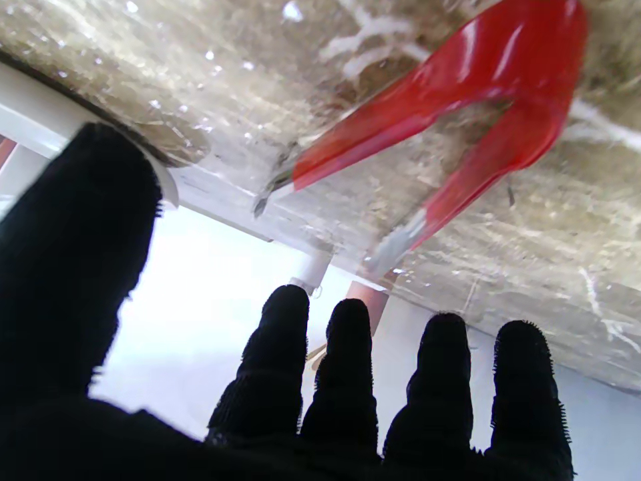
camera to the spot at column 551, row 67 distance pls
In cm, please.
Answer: The depth is 7.8cm.
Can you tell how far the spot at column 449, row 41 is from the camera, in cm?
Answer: The camera is 9.1cm from the spot at column 449, row 41.
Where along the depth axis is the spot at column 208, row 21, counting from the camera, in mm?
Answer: 127mm, roughly.
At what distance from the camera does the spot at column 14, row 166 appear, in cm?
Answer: It's about 71.2cm away.
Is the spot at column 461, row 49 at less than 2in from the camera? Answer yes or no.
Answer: no
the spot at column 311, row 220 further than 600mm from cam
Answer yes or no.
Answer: no
